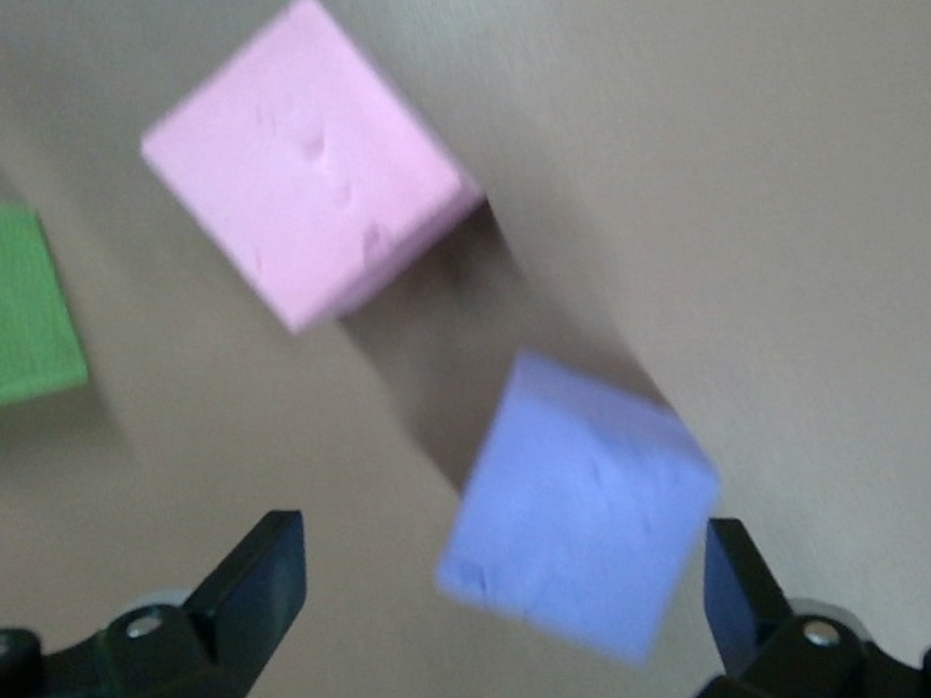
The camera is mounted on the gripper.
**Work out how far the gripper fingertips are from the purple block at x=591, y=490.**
About 0.032 m

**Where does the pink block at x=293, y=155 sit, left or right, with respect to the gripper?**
Left

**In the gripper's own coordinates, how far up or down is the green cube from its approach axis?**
Up 0.038 m

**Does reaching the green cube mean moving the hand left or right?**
Left

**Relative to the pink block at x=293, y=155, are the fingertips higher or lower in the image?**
Lower

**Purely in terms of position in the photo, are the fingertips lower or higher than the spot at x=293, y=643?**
Higher

